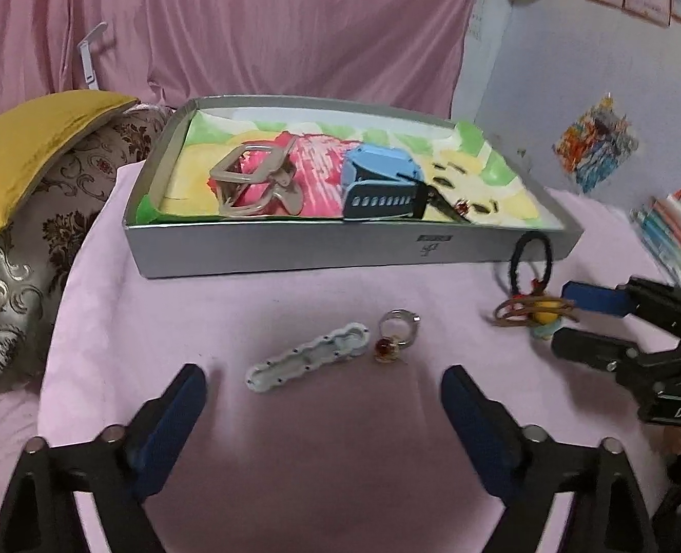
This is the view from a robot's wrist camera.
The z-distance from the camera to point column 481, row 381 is 5.7 in.
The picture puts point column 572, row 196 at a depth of 15.7 in.
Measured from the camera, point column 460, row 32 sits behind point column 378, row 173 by 32.0 in.
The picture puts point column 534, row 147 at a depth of 41.8 in.
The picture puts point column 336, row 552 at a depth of 3.2 in.
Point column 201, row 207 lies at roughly 7.5 in from the camera.
